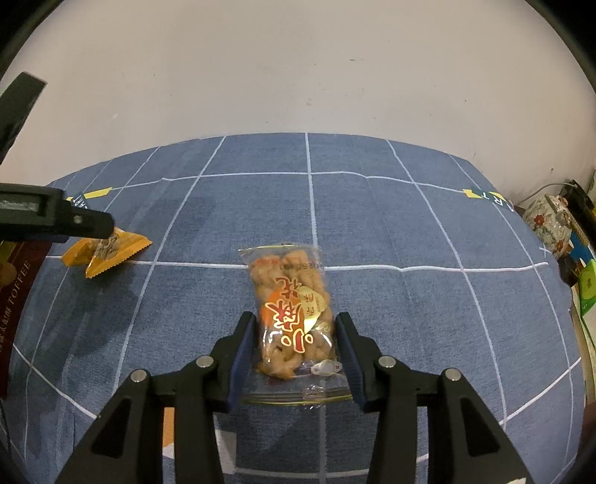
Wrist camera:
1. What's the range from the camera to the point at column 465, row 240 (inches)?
Depth: 6.7 in.
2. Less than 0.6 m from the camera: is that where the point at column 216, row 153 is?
Yep.
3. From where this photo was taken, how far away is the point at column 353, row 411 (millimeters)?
Its depth is about 93 mm.
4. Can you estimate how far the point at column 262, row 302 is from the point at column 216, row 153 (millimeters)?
Close to 241 mm.
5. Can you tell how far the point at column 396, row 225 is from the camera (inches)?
I'd estimate 7.1 in.
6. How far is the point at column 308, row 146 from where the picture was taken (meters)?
0.276 m.
